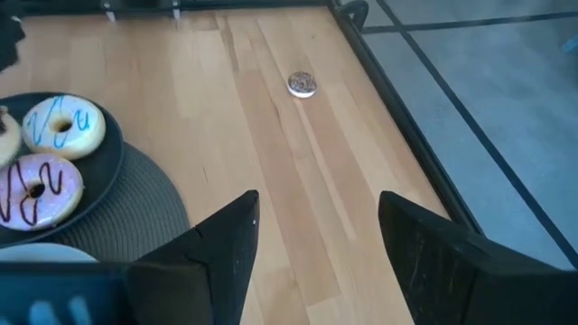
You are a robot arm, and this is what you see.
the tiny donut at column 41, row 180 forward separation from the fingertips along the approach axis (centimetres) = 18.4
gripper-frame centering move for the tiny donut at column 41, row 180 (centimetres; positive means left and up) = 27.3, -7.1
